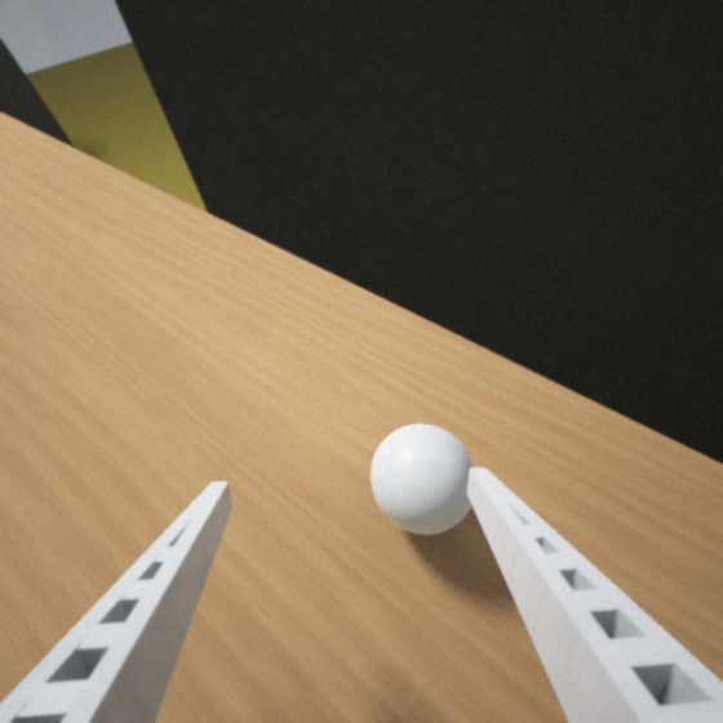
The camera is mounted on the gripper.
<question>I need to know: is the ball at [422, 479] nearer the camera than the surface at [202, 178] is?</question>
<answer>Yes</answer>
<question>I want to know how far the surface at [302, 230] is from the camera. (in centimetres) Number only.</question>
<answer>56.2</answer>
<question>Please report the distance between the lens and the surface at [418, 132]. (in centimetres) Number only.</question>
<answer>33.8</answer>
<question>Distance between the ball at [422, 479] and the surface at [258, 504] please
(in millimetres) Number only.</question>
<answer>76</answer>
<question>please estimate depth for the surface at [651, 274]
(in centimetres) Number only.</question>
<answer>30.6</answer>
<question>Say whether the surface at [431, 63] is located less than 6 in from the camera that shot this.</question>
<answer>No</answer>
